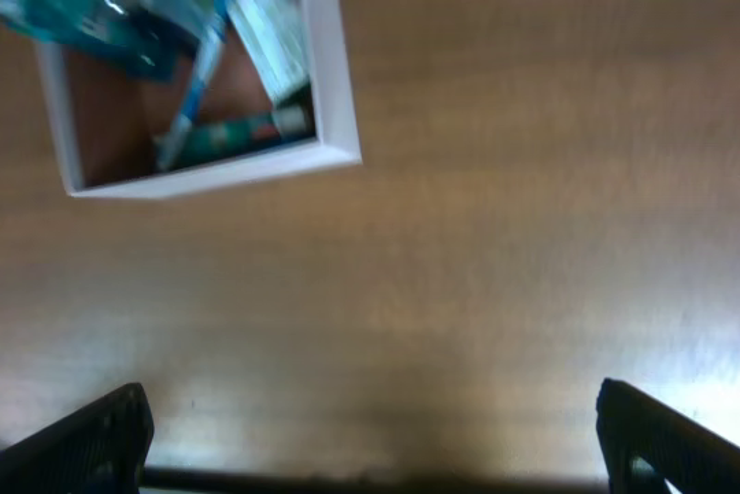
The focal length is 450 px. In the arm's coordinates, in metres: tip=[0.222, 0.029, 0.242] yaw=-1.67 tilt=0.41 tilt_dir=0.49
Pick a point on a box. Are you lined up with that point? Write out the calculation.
Box: at (103, 104)
Spot straight below the gripper: (444, 262)
Gap right in the image ≈ -0.262 m
Gap up in the image ≈ 0.122 m
Image right, in the arm's axes = (cos(yaw), sin(yaw)) = (cos(-1.67), sin(-1.67)) = (-0.099, -0.995)
Image up, in the arm's axes = (-sin(yaw), cos(yaw)) = (0.995, -0.099)
Move = gap right · image right + gap up · image up = -0.262 · (-0.099, -0.995) + 0.122 · (0.995, -0.099) = (0.147, 0.249) m
New position = tip + move = (0.222, 0.029) + (0.147, 0.249) = (0.369, 0.278) m
Length of the move = √(0.147² + 0.249²) = 0.289 m
Lined up (within 0.02 m)? 0.289 ≥ 0.02, so no
